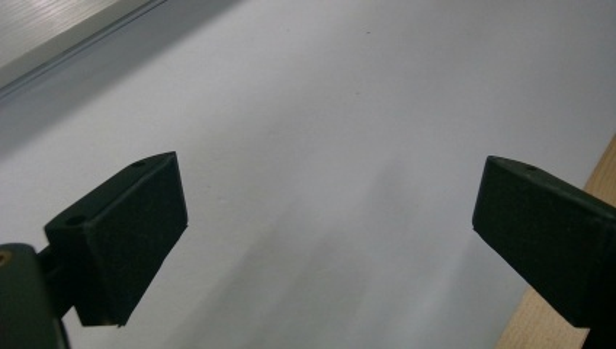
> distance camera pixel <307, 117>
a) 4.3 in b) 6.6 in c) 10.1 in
b)
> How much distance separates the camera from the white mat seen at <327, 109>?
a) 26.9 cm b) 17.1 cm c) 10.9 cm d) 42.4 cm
b)
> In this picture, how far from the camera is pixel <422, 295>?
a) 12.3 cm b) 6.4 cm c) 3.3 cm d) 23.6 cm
a)
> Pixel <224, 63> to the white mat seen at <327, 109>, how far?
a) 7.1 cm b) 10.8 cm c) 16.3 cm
a)
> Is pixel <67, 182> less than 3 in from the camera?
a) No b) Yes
a)
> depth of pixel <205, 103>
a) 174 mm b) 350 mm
a)
